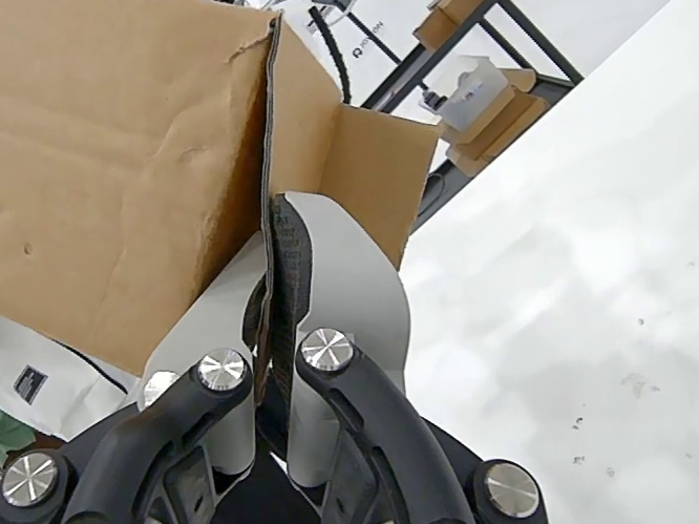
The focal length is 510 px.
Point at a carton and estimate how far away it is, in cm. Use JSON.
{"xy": [106, 132], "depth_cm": 13.9}
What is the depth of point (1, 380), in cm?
72.5
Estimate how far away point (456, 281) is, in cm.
46.0
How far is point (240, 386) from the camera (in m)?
0.09
